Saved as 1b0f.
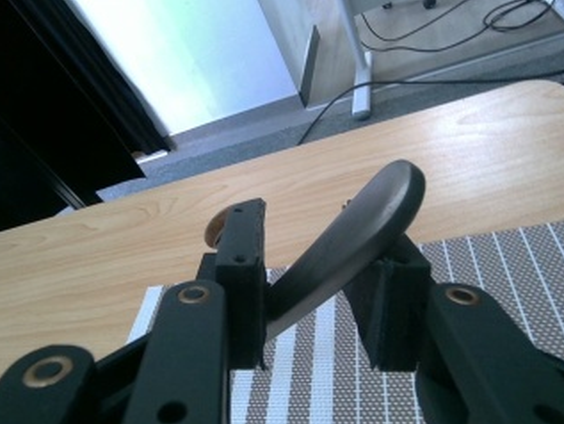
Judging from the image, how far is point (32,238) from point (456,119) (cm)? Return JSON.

{"result_cm": 47}

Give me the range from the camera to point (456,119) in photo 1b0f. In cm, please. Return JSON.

{"result_cm": 29}

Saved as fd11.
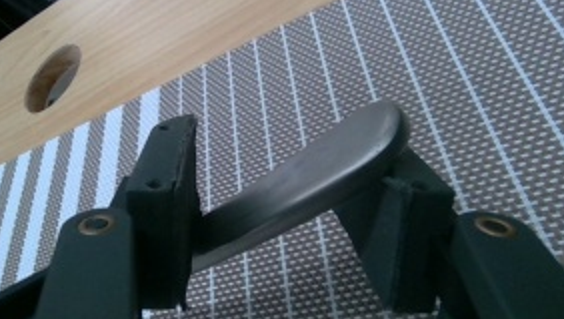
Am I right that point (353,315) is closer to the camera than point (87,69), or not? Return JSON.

{"result": true}

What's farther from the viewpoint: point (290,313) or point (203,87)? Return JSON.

{"result": "point (203,87)"}

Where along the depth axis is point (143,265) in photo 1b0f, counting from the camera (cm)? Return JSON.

{"result_cm": 32}

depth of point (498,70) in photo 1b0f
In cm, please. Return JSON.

{"result_cm": 132}

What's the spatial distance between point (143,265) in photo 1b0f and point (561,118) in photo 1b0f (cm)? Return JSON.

{"result_cm": 32}

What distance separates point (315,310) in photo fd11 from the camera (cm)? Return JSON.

{"result_cm": 12}

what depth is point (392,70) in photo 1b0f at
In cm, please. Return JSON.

{"result_cm": 161}

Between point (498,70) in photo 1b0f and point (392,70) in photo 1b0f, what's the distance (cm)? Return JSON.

{"result_cm": 41}

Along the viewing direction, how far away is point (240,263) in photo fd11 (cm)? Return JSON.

{"result_cm": 14}

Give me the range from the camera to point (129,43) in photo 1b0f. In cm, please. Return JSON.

{"result_cm": 167}

